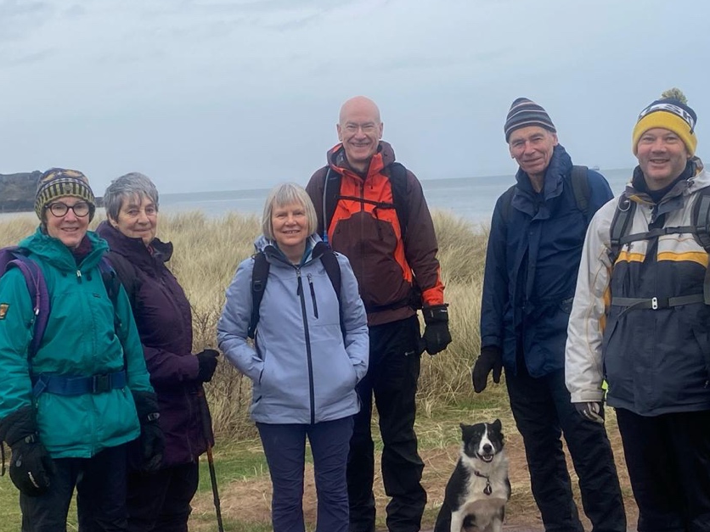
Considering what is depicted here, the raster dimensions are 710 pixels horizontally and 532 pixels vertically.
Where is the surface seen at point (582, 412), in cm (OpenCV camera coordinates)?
(92, 60, 408)

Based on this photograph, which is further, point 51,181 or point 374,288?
point 374,288

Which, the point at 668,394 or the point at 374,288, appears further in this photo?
the point at 374,288

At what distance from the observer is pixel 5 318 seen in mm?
3624

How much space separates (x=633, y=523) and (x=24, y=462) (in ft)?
11.2

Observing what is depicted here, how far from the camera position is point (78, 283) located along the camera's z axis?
3.83 m

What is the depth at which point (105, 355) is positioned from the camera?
12.7 feet

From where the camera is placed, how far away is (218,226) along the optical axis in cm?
2143

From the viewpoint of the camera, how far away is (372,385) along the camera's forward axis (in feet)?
16.9

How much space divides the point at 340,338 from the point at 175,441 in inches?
33.1

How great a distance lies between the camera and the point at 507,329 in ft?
15.7

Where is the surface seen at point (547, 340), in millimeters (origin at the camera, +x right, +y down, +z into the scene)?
(878, 341, 4610)

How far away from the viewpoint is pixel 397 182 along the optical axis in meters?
5.13

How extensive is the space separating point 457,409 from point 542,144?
15.9ft

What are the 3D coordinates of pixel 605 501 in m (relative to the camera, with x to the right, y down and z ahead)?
(1.15, 1.09, 4.60)

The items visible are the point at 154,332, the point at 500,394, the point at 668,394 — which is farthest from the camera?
the point at 500,394

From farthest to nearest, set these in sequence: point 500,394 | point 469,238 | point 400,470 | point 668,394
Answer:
point 469,238, point 500,394, point 400,470, point 668,394

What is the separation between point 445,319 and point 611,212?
1.42 metres

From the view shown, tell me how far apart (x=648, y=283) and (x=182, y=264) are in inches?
505

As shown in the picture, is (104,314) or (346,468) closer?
(104,314)

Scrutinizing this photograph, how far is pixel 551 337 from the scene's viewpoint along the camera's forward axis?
4.60 metres

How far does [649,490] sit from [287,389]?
157 cm

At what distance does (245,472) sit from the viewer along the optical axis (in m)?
7.31
